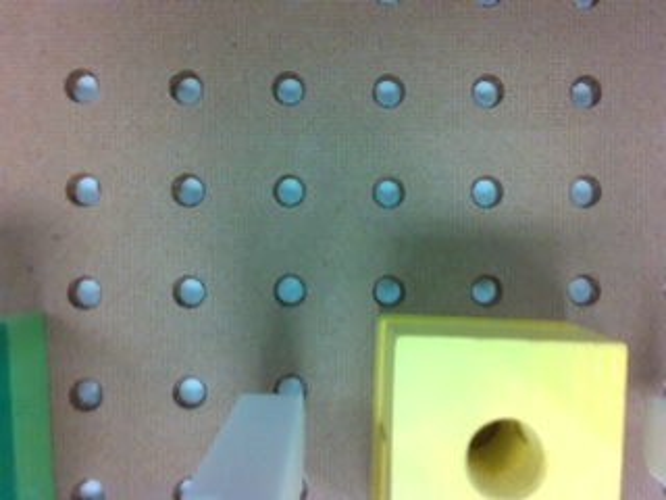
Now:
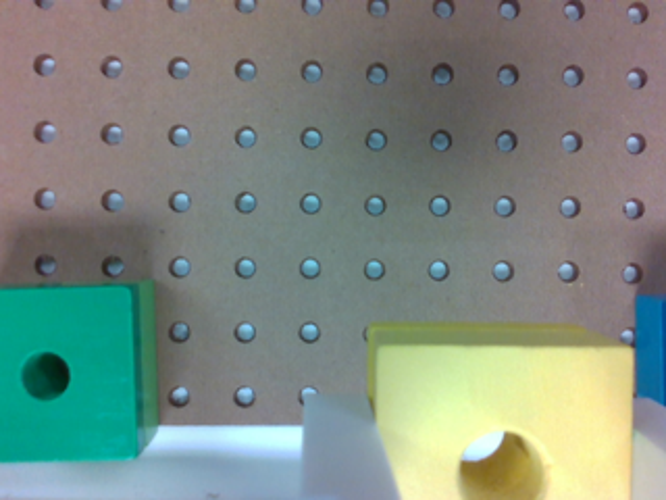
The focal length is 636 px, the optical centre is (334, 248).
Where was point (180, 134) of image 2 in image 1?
[83, 85]
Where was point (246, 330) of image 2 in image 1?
[192, 389]
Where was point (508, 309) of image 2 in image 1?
hidden
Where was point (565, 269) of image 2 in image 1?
out of view
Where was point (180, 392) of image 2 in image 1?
[90, 488]
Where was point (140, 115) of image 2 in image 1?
[20, 56]
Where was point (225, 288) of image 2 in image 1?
[158, 324]
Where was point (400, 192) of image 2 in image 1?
[427, 172]
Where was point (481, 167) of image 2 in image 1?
[551, 132]
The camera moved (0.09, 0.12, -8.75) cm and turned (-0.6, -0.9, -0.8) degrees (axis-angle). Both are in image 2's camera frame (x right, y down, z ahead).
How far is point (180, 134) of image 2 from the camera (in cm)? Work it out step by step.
In image 1: (83, 85)
Lens distortion: small
Without the rotation = (83, 85) rotated by (0.6, 0.9, 0.8) degrees = (96, 75)
Disparity in x = 96 - 180 = -84 px
Pixels from centre = 96 - 334 = -238 px
Depth = (focal length * move right - pixels from centre * move ahead) / disparity = (636 * 0.09 - (-238) * (-8.75)) / (-84) = (57.24 - 2082.5) / (-84) = -2025.26 / (-84) = 24.1 cm
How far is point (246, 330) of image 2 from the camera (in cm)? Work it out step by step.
In image 1: (192, 389)
Lens distortion: small
Without the rotation = (192, 389) rotated by (0.6, 0.9, 0.8) degrees = (201, 380)
Disparity in y = 380 - 330 = 50 px
Pixels from centre = 380 - 248 = 132 px
Depth = (focal length * move down - pixels from centre * move ahead) / disparity = (636 * 0.12 - 132 * (-8.75)) / 50 = (76.32 - (-1155)) / 50 = 1231.32 / 50 = 24.6 cm
